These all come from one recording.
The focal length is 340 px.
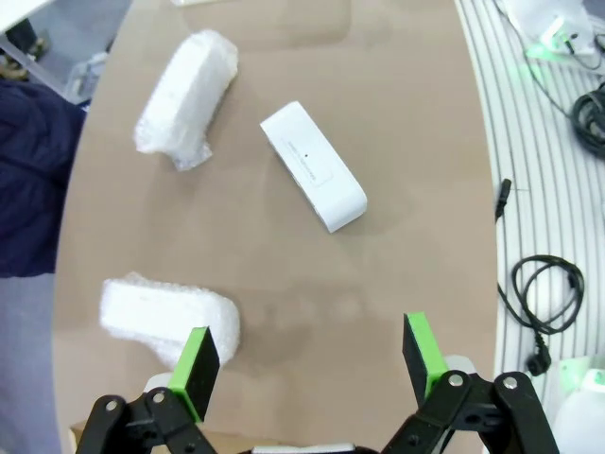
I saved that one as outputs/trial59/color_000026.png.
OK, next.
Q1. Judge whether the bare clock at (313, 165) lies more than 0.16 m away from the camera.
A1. Yep

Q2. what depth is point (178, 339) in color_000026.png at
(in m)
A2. 0.296 m

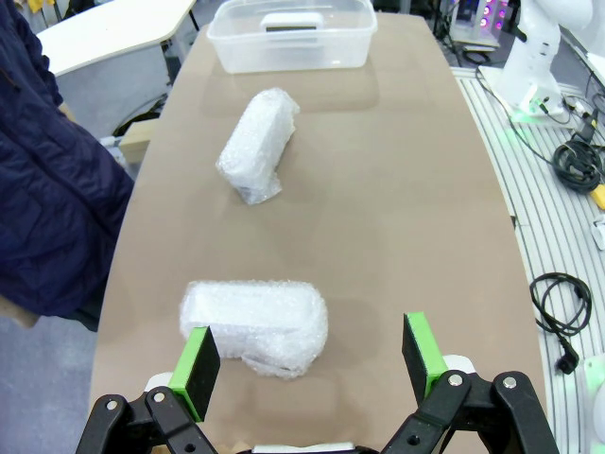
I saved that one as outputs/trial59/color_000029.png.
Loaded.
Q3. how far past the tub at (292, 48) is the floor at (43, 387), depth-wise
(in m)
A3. 0.610 m

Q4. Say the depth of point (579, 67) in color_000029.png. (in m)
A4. 2.090 m

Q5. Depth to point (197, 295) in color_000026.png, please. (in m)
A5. 0.312 m

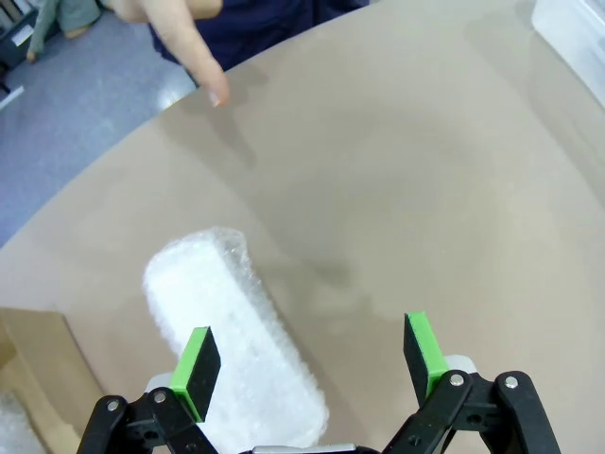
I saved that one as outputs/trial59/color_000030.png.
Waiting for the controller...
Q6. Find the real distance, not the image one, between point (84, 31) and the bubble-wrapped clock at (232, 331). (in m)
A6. 2.332 m

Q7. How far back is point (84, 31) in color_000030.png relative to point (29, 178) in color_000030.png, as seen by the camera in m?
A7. 0.224 m

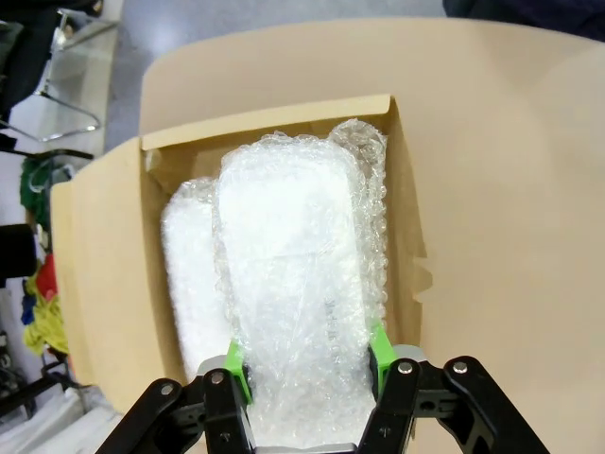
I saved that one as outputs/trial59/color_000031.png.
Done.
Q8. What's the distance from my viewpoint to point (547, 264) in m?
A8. 0.271 m

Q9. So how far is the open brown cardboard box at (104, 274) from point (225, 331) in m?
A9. 0.124 m

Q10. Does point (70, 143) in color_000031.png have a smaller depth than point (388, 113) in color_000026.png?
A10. Nope

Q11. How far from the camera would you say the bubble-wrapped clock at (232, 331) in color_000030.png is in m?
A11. 0.187 m

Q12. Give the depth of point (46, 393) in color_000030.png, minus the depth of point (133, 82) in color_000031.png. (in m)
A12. -1.134 m

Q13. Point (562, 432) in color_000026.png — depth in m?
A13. 0.379 m

